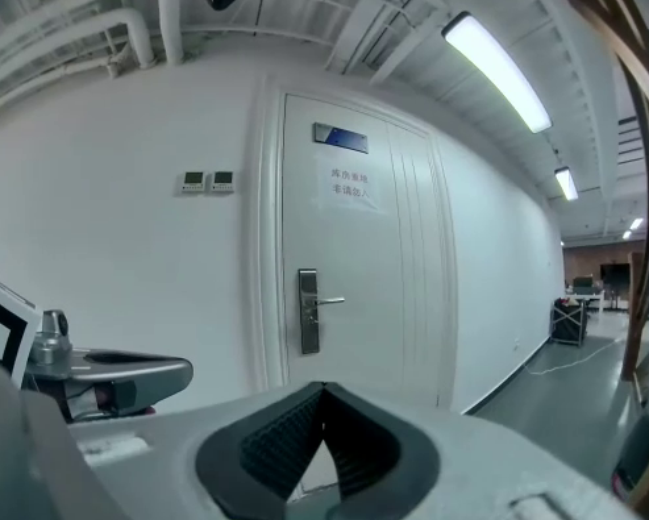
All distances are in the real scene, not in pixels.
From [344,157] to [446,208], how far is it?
0.659m

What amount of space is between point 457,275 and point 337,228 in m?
0.762

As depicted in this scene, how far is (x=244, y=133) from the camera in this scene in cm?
71.4

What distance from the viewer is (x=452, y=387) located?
93.3 centimetres

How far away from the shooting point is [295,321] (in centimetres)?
71.3

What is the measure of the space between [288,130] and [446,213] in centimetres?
92.8

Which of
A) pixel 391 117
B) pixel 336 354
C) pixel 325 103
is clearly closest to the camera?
pixel 336 354

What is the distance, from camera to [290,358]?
0.687m

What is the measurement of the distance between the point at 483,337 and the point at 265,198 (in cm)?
157.6

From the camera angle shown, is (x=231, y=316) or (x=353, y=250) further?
(x=353, y=250)

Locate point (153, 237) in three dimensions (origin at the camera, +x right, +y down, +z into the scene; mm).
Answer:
(-585, -90, 567)

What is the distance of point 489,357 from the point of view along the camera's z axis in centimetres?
112.0

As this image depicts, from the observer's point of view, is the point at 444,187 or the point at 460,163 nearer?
the point at 444,187

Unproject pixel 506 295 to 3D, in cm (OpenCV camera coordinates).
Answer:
(147.2, 25.3, 126.3)

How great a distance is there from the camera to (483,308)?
1.120 meters

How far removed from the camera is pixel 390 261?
88.2 centimetres

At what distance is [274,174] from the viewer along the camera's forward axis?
73.7 centimetres

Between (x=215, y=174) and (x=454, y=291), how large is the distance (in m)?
1.271

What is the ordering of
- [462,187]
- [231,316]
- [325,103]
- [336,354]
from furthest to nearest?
[462,187]
[325,103]
[336,354]
[231,316]

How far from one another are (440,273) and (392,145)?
28.82 inches

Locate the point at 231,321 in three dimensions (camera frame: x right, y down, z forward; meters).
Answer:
(-0.323, 0.208, 0.629)

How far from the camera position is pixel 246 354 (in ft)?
2.069

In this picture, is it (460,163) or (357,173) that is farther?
(460,163)
